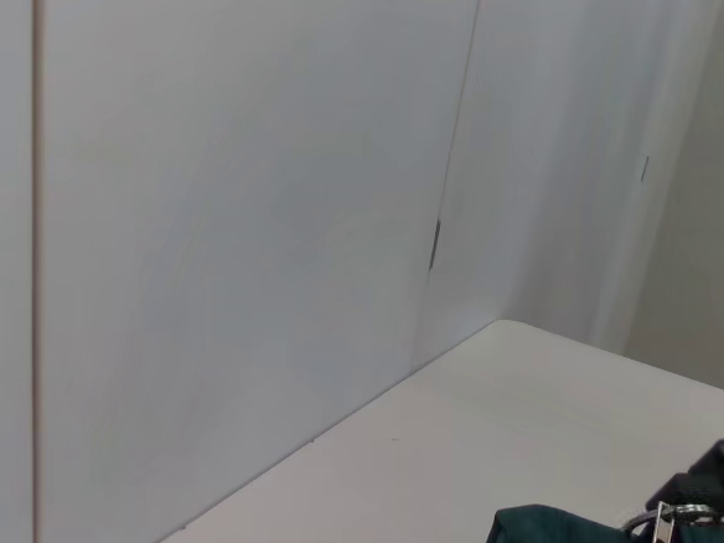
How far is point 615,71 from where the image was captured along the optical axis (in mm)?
933

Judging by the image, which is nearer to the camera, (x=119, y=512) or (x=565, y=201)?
(x=119, y=512)

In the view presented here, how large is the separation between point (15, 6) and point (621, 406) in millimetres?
612

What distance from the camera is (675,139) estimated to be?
1.437 m

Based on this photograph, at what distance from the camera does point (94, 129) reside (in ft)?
1.025

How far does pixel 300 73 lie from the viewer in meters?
0.414

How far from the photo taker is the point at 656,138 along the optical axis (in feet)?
4.200

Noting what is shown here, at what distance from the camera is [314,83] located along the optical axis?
1.405ft

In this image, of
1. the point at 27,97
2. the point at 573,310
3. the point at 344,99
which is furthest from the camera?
the point at 573,310

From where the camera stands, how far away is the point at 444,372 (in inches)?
28.02

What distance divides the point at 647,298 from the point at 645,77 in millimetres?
713

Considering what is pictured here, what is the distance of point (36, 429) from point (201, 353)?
0.101 metres

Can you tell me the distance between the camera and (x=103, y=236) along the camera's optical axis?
0.333 m

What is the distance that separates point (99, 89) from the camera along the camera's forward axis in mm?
308

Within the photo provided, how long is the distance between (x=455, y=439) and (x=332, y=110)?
29.2 centimetres

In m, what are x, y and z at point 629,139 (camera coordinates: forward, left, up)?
(1.110, -0.390, 0.193)

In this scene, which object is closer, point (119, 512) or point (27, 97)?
point (27, 97)

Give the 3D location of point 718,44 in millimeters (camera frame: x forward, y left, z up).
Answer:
(1482, -692, 443)

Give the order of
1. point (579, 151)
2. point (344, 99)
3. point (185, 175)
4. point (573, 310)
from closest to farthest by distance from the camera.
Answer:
point (185, 175) → point (344, 99) → point (579, 151) → point (573, 310)

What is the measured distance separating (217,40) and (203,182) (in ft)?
0.225

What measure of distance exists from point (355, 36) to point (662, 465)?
0.424 meters

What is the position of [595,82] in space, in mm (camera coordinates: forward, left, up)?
(881, -271, 219)

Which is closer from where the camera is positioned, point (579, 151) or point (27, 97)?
point (27, 97)
